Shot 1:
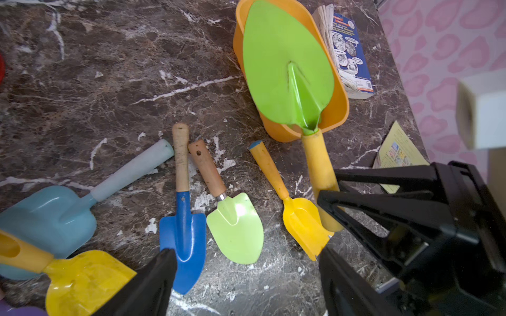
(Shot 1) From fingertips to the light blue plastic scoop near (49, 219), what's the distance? about 24.4 centimetres
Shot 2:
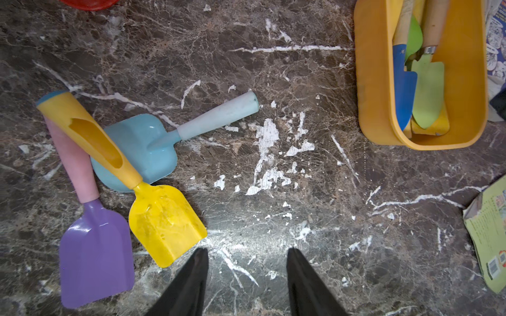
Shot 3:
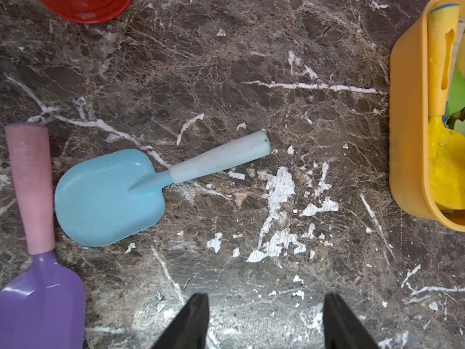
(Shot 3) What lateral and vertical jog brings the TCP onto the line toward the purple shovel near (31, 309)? left by 19.5 centimetres; down by 9.6 centimetres
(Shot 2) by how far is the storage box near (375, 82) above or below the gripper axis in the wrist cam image up by 6.6 centimetres
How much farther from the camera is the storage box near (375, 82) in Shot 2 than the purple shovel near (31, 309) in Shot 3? 3.6 centimetres
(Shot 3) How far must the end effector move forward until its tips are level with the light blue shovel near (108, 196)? about 12.4 centimetres
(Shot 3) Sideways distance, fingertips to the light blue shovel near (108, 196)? left by 14.5 centimetres
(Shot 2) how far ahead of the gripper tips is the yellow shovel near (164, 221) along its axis about 10.2 centimetres
